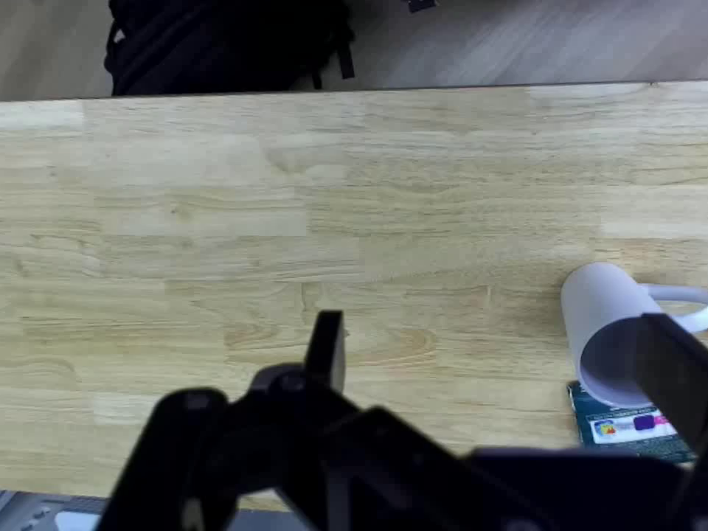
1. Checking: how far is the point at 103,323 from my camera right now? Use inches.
25.5 in
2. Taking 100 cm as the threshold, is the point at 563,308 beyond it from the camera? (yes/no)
no
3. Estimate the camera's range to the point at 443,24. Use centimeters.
108.5 cm
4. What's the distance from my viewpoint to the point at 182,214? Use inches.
22.7 in
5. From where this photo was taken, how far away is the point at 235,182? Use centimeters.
55.1 cm
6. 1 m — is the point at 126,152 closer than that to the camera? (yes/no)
yes
